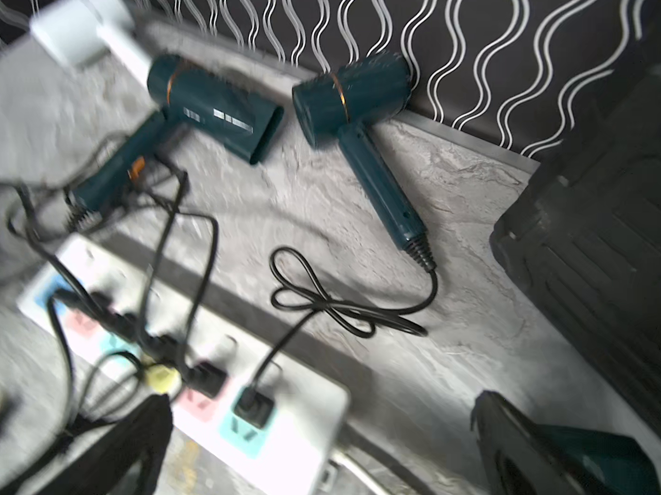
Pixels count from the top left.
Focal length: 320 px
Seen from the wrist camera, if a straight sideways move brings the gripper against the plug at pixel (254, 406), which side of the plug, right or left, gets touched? right
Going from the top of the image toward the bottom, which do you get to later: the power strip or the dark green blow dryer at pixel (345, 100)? the power strip
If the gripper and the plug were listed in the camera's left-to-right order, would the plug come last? no
